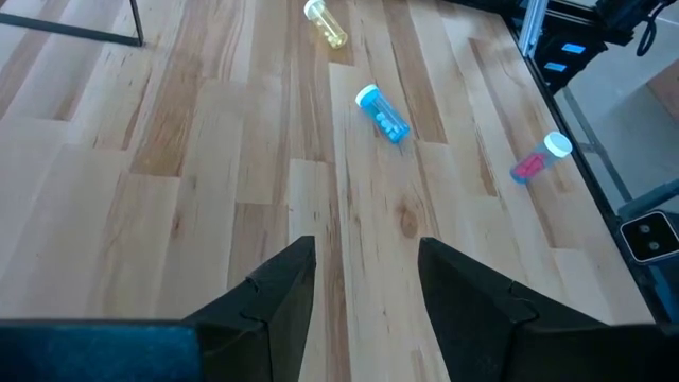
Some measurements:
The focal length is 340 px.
How far would I have to move to get from the surface at x=459, y=236 to the surface at x=169, y=285 in a straight line? I need it in cm. Digits only.
24.9
How far back from the lens is the surface at x=501, y=308? I need it in cm. Digits only.
6.3
Quick one: depth of the surface at x=459, y=236? I need it in cm. Digits only.
32.6
Find the distance between the surface at x=169, y=285 and the camera. I need it in cm. Digits only.
23.8
Estimate the distance between the camera and the surface at x=442, y=115. I need it in cm. Digits only.
40.9
